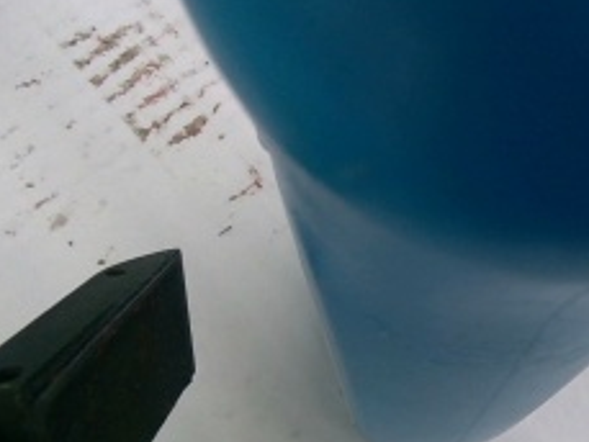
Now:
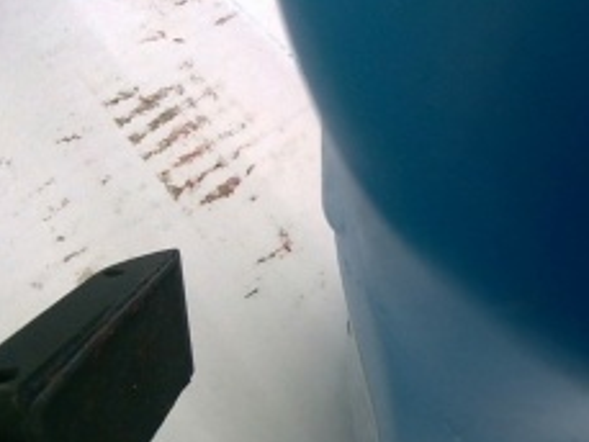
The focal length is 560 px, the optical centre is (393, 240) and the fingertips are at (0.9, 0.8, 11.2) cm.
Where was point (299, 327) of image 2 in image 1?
[274, 261]
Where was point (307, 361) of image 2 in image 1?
[283, 293]
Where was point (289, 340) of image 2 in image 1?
[264, 274]
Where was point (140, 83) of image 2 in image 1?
[97, 22]
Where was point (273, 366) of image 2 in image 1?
[251, 299]
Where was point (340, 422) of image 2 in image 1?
[317, 349]
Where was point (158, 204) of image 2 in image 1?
[125, 146]
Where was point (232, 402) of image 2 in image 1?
[212, 334]
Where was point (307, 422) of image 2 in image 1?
[285, 350]
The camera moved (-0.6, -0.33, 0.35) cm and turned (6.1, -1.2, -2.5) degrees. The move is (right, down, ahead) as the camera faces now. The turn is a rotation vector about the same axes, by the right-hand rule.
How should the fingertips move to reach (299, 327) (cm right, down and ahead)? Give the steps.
In image 1: (274, 261)
Lens distortion: small
Without the rotation = (274, 261) rotated by (-6.1, 1.2, 2.5) degrees = (283, 316)
Parallax in x = 283 - 299 = -16 px
Pixels from centre = 283 - 393 = -110 px
Depth = (focal length * move right - pixels from centre * move ahead) / parallax = (560 * (-0.6) - (-110) * 0.35) / (-16) = (-336 - (-38.5)) / (-16) = -297.5 / (-16) = 18.6 cm
Right of the camera = (x - centre x) * depth / focal length = (299 - 393) * 18.6 / 560 = -3.1 cm
Down from the camera = (y - centre y) * depth / focal length = (327 - 240) * 18.6 / 560 = 2.9 cm
Offset = (right, down, depth) - fingertips = (-3.1, 2.9, 18.6) - (0.9, 0.8, 11.2) = (-4.0, 2.1, 7.4) cm
Between the fingers? no
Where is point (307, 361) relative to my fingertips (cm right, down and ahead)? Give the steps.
In image 1: (283, 293)
Lens distortion: small
Without the rotation = (283, 293) rotated by (-6.1, 1.2, 2.5) degrees = (290, 349)
Parallax in x = 290 - 307 = -17 px
Pixels from centre = 290 - 393 = -103 px
Depth = (focal length * move right - pixels from centre * move ahead) / parallax = (560 * (-0.6) - (-103) * 0.35) / (-17) = (-336 - (-36.05)) / (-17) = -299.95 / (-17) = 17.6 cm
Right of the camera = (x - centre x) * depth / focal length = (307 - 393) * 17.6 / 560 = -2.7 cm
Down from the camera = (y - centre y) * depth / focal length = (361 - 240) * 17.6 / 560 = 3.8 cm
Offset = (right, down, depth) - fingertips = (-2.7, 3.8, 17.6) - (0.9, 0.8, 11.2) = (-3.6, 3.0, 6.4) cm
Between the fingers? no
